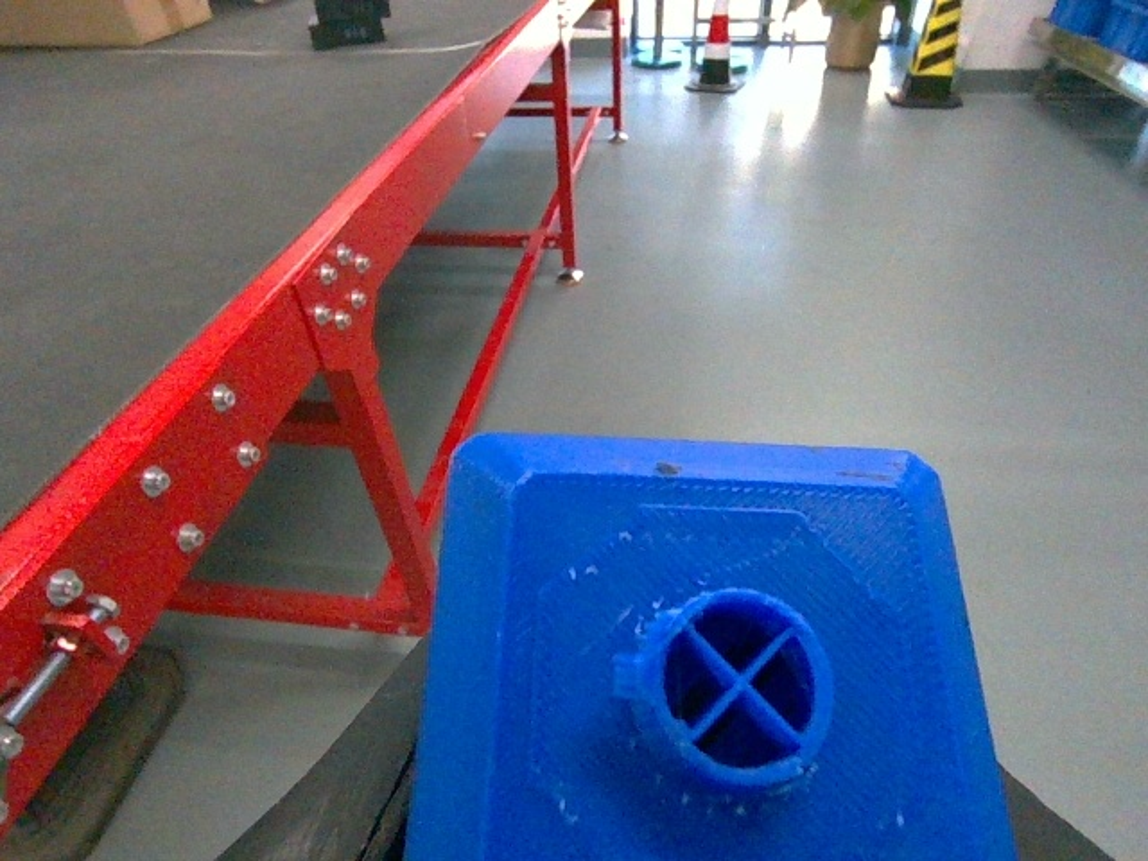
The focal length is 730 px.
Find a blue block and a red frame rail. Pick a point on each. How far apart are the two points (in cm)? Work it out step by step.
Blue block: pixel (704, 655), depth ≈ 6.3 cm
Red frame rail: pixel (133, 537), depth ≈ 46.2 cm
Offset across the image ≈ 30.1 cm
Depth offset = 46.2 - 6.3 = 39.9 cm
Total distance = √(offset across the image² + depth offset²) = √(30.1² + 39.9²) = 50.0 cm
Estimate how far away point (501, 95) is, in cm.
135.5
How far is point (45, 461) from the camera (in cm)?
46.0
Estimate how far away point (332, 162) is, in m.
0.89
